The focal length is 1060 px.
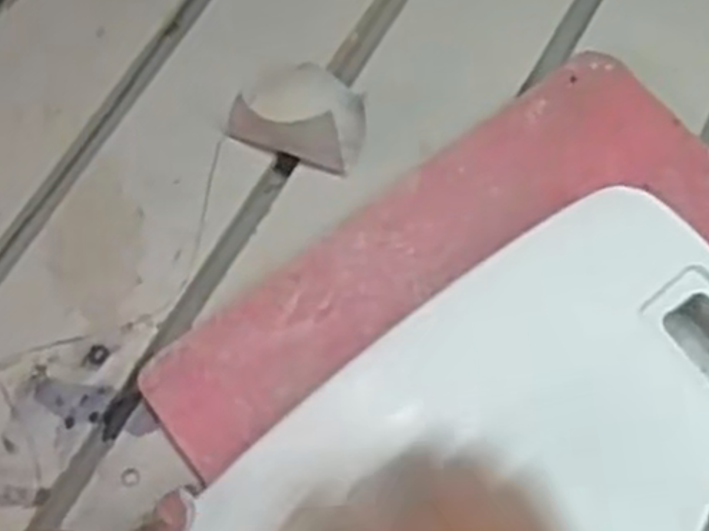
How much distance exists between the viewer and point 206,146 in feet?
1.972

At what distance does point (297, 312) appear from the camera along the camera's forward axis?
1.849 ft

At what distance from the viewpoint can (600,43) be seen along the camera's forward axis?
2.125ft

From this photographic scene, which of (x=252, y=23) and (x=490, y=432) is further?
(x=252, y=23)

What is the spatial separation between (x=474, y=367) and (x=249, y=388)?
12.1cm

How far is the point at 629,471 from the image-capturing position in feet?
1.640

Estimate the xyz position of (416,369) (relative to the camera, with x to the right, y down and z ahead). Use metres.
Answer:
(0.029, 0.050, 0.510)

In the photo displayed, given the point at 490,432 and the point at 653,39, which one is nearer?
the point at 490,432

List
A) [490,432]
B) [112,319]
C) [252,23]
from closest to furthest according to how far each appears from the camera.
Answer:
[490,432] → [112,319] → [252,23]

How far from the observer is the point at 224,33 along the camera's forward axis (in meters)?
0.626

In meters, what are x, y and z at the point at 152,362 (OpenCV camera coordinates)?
(-0.105, 0.051, 0.551)

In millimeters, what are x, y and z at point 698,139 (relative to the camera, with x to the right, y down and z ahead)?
(196, -72, 609)

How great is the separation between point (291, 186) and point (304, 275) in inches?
2.37

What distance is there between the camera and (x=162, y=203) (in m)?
0.585

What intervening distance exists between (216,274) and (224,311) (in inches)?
1.11

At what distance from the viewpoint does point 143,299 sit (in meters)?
0.570

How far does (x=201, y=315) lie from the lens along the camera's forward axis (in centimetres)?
56.5

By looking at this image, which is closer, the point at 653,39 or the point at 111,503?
the point at 111,503

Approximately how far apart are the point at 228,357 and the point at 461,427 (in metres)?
0.130

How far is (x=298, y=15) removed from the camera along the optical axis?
2.090 feet

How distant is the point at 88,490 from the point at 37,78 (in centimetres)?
24.0

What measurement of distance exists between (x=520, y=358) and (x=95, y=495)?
223 mm

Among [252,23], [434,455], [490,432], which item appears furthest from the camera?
[252,23]
